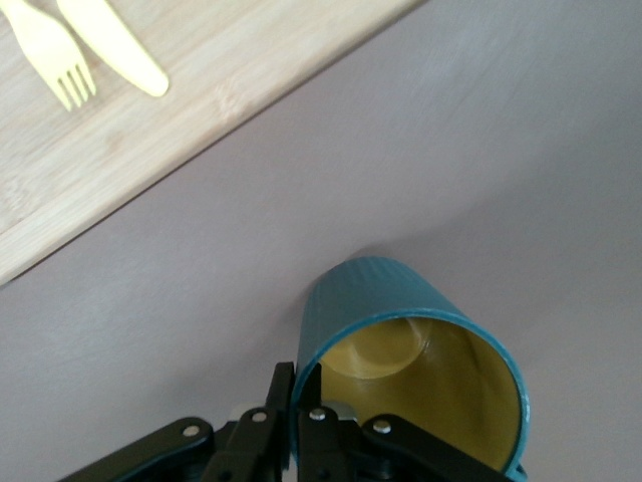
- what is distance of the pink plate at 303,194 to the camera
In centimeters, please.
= not in the image
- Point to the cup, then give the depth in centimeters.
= 401,312, 12.2 centimetres
